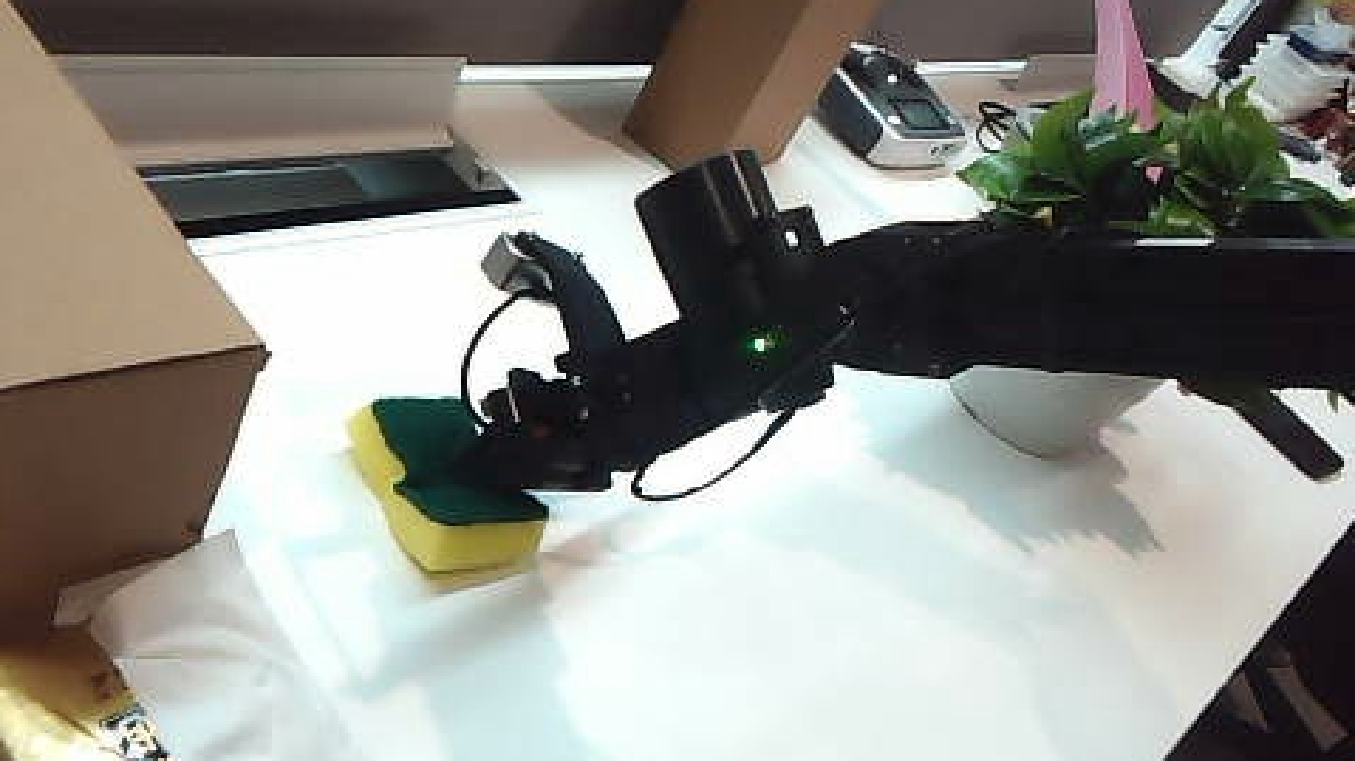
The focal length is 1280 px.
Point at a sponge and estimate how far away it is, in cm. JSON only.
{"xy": [454, 527], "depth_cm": 61.5}
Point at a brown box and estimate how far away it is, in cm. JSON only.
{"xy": [1, 366], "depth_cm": 37.1}
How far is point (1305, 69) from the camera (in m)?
2.344
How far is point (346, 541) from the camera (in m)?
0.621
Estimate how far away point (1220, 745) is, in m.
2.303
